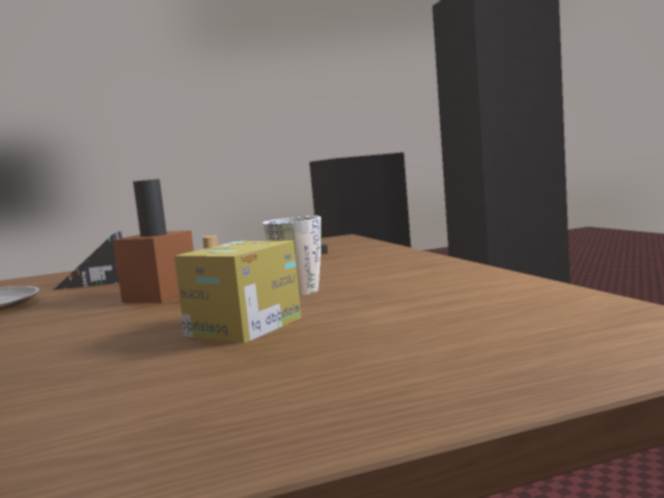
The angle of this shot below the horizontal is 8°.
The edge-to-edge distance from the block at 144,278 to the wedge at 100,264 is 11.0 centimeters.
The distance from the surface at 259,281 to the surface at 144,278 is 22.0 centimeters.
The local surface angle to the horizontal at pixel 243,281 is 90°.
